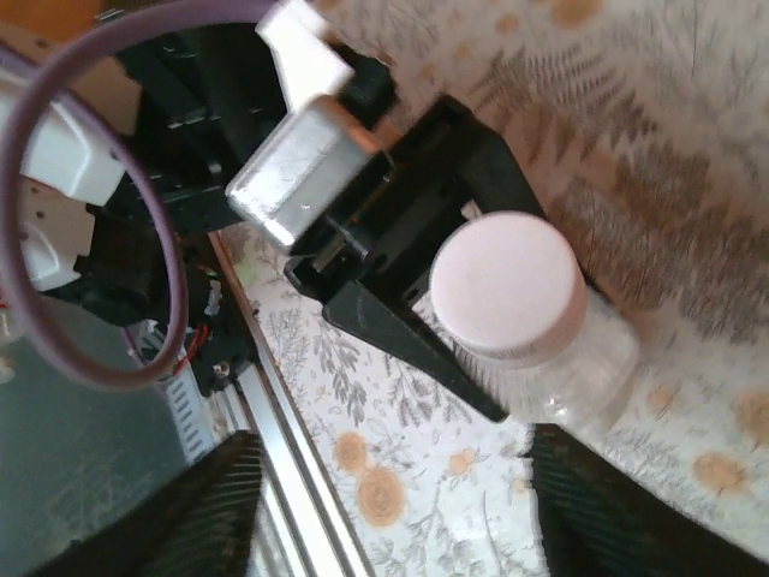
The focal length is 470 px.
To move the white bottle at column 541, row 339 away from the middle of the image, do I slide it right or left?
right
Would shoving the white cap at column 508, row 291 rightward bring it closer to the middle of the picture?
no
